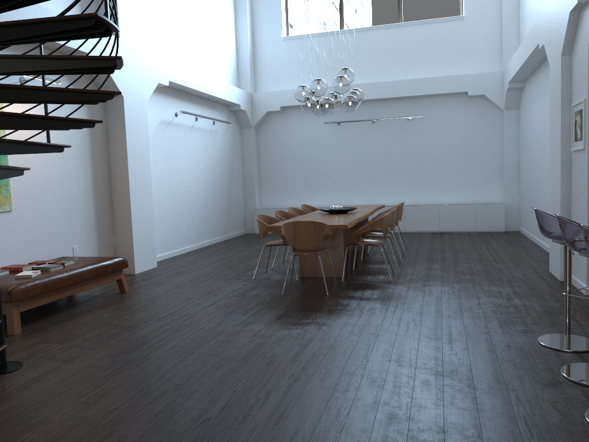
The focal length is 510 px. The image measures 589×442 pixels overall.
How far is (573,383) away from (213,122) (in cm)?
896

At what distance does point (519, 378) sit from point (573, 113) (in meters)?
3.59

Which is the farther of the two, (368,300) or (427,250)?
(427,250)

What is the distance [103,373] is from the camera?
11.6 ft

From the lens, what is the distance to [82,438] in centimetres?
265

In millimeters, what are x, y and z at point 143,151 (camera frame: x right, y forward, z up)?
(-2274, 7681, 1044)

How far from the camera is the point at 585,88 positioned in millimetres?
5106

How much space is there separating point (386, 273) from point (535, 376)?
11.6ft

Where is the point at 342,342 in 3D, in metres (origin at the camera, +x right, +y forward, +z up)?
(0.38, 4.02, -0.95)

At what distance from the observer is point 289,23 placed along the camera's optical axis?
40.6 ft

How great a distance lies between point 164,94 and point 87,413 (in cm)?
689

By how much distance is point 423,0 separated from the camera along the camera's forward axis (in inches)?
453

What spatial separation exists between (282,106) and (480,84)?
14.3 ft

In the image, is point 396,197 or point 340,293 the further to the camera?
point 396,197

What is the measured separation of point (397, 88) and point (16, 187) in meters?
8.08

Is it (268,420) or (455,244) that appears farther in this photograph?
(455,244)

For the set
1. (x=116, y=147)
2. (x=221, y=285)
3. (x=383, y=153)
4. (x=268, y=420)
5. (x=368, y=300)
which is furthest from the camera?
(x=383, y=153)

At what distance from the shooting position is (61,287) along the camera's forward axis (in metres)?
5.12

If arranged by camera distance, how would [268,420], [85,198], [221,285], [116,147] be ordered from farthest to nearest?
[116,147], [85,198], [221,285], [268,420]

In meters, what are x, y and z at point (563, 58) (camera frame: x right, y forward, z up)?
(2.99, 5.68, 1.80)

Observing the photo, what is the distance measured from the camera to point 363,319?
182 inches

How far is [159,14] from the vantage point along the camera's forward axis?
8739 mm

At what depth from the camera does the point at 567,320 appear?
375 centimetres
